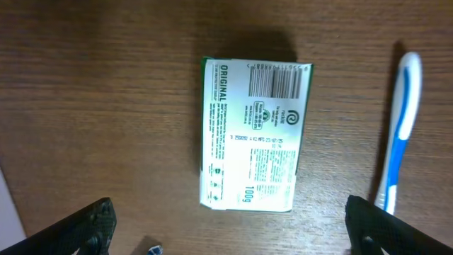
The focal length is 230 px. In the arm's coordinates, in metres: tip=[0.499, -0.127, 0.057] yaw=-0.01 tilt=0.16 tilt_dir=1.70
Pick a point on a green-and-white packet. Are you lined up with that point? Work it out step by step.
Green-and-white packet: pixel (255, 134)
Where the gripper would land: (225, 171)
Error right in the image ≈ 0.016 m
Error up in the image ≈ 0.022 m
Image right, in the arm's axes = (cos(yaw), sin(yaw)) = (cos(-0.01), sin(-0.01)) = (1.000, -0.010)
Image up, in the arm's axes = (-sin(yaw), cos(yaw)) = (0.010, 1.000)
Move = error right × image right + error up × image up = 0.016 × (1.000, -0.010) + 0.022 × (0.010, 1.000) = (0.016, 0.022) m
New position = tip + move = (0.499, -0.127) + (0.016, 0.022) = (0.515, -0.105) m
Length of the move = √(0.016² + 0.022²) = 0.027 m
Lined up (within 0.02 m)? 0.027 ≥ 0.02, so no
